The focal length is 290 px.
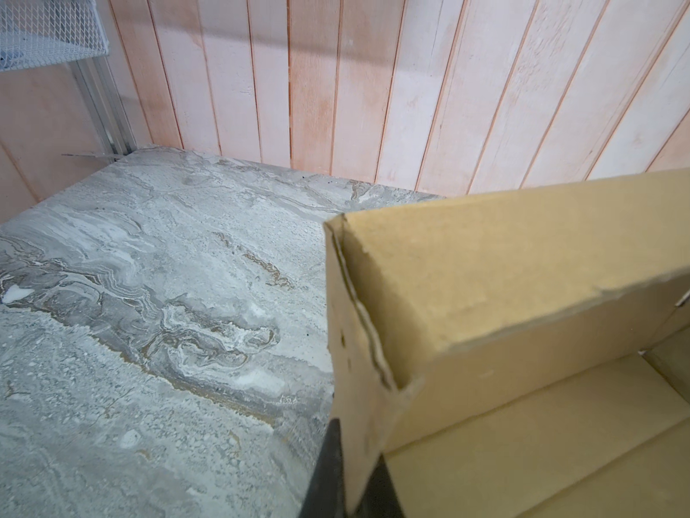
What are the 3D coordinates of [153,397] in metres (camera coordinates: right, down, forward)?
(-0.130, 0.088, 0.197)

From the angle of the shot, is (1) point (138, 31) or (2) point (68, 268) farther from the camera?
(1) point (138, 31)

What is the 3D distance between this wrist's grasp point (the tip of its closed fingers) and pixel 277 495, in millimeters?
109

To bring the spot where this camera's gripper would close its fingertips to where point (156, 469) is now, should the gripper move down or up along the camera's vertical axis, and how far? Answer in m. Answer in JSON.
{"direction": "down", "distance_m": 0.061}

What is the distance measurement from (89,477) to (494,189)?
504mm

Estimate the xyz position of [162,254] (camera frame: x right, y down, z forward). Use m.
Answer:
(-0.186, -0.004, 0.299)

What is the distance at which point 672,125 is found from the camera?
1.156 ft

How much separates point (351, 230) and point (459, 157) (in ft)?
1.31

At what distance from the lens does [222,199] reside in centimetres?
38.4

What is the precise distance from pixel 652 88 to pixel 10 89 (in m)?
0.76

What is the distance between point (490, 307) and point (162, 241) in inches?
13.39

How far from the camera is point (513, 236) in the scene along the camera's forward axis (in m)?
0.08

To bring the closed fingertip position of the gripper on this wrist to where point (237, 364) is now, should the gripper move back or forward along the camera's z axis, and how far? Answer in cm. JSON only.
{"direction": "forward", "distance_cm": 12.7}

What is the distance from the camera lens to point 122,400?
0.637 feet

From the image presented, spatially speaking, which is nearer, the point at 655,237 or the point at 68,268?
the point at 655,237

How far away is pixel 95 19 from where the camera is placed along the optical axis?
12.29 inches

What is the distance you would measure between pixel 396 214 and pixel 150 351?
22.7cm

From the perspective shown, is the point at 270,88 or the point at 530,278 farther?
the point at 270,88

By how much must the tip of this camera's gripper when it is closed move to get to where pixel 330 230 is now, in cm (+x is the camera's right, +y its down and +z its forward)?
(-0.4, -6.0, -1.3)

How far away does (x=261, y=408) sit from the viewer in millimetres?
198

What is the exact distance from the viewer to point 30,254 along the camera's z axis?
285 mm

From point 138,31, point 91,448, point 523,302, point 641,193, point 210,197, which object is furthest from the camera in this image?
point 138,31

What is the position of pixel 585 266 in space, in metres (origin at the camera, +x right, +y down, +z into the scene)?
(0.059, 0.002, 0.070)

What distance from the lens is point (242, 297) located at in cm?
26.7

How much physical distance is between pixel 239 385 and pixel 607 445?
9.98 inches

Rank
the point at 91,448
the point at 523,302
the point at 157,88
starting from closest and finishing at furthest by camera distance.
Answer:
the point at 523,302
the point at 91,448
the point at 157,88

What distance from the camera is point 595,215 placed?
0.283 feet
